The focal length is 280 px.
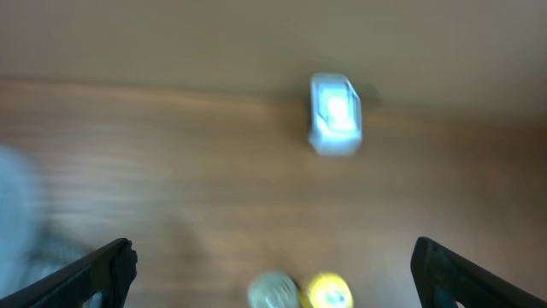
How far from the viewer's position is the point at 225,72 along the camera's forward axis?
577 mm

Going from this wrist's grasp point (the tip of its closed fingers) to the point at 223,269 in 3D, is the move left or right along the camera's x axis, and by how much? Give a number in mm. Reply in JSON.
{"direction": "left", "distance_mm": 82}

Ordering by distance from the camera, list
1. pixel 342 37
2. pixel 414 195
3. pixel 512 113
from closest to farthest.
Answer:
pixel 342 37, pixel 414 195, pixel 512 113

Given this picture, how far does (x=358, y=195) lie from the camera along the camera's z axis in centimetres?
55.4

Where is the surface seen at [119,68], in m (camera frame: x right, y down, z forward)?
(-0.305, -0.170, 0.543)

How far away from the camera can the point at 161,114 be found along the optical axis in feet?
1.798

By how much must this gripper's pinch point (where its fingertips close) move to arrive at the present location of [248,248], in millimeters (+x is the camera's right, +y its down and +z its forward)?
(-43, 127, 378)

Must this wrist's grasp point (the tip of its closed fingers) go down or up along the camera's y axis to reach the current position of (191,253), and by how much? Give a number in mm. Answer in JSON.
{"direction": "down", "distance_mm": 129}

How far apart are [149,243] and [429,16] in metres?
0.616

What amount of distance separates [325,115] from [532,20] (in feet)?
1.373

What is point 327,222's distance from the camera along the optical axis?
51.9 centimetres

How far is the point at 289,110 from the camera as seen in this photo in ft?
1.995

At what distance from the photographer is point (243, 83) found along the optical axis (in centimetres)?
61.4

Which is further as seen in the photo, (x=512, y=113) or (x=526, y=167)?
(x=512, y=113)

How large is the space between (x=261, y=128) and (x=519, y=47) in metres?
0.561

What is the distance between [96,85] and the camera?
548 mm

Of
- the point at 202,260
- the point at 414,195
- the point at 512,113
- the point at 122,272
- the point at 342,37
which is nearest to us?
the point at 122,272

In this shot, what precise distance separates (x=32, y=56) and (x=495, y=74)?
0.973 metres

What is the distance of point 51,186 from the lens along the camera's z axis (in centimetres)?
45.6

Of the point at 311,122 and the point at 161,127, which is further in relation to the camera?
the point at 311,122

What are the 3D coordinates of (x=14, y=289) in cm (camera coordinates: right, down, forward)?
(-34.5, 18.0, 36.7)

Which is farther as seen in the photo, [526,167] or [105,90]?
[526,167]

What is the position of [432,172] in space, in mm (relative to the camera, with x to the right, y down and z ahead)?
(352, 40, 611)

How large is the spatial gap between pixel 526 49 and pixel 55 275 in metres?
0.816

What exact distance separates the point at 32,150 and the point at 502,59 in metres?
0.948

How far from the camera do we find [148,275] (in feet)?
1.409

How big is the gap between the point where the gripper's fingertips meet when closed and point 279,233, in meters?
0.412
